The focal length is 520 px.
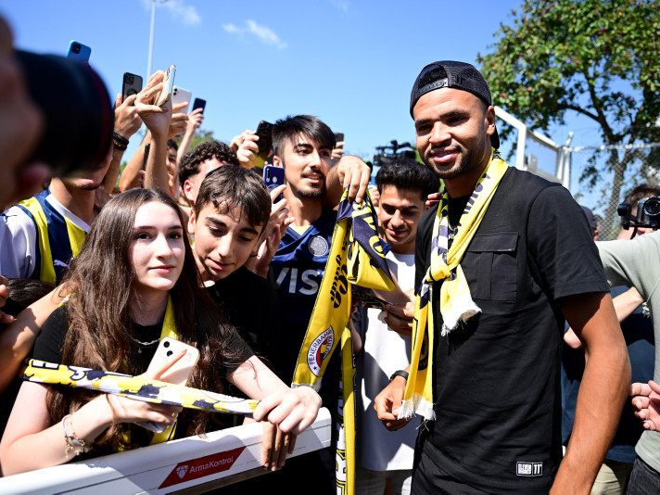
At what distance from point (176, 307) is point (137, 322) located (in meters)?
0.15

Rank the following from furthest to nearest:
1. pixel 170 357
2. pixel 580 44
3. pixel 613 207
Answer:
pixel 580 44, pixel 613 207, pixel 170 357

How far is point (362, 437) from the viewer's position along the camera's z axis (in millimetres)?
2957

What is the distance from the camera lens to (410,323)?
2555 mm

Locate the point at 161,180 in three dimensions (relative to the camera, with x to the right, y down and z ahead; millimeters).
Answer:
(-978, -391, 2985)

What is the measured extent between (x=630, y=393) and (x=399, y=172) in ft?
5.80

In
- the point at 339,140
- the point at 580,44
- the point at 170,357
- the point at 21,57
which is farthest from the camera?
the point at 580,44

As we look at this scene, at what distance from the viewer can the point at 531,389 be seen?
1.74 metres

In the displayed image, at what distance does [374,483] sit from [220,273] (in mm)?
1588

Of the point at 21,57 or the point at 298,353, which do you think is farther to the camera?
the point at 298,353

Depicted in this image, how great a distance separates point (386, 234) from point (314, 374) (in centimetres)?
116

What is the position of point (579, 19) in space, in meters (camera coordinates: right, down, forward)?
(4.68, -4.28, 9.78)

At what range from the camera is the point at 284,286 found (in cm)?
284

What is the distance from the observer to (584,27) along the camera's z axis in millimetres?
9808

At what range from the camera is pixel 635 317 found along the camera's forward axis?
3091 mm

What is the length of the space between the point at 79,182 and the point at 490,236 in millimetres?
1750

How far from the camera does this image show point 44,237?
223cm

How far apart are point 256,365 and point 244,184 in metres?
0.91

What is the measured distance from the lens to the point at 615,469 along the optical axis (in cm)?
313

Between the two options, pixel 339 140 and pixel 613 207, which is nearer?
pixel 339 140

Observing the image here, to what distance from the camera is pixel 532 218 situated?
176cm

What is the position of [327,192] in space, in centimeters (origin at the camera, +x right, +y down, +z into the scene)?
(-1, -33, 308)

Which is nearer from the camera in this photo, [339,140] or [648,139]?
[339,140]
